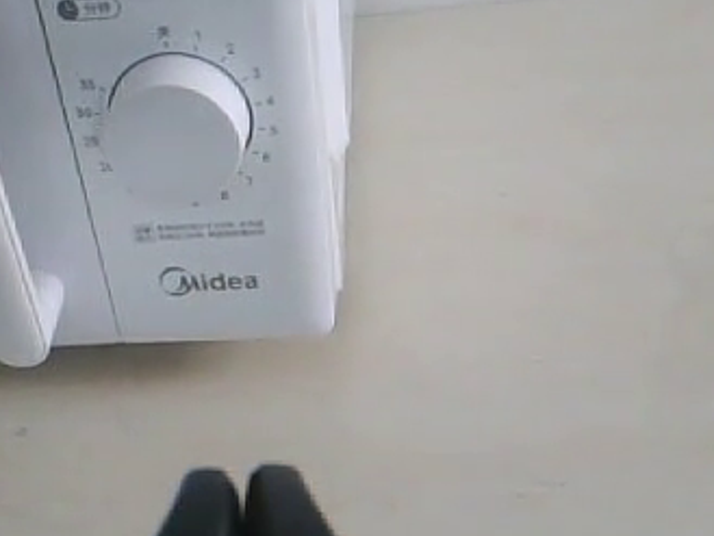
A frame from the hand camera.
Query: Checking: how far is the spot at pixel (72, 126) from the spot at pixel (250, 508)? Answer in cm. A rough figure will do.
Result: 25 centimeters.
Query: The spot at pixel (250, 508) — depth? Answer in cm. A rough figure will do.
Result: 11 centimeters.
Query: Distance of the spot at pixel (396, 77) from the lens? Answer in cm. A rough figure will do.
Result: 60 centimeters.
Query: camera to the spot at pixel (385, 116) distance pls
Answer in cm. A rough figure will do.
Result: 56 centimeters.
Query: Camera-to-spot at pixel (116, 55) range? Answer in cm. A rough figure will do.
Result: 32 centimeters.
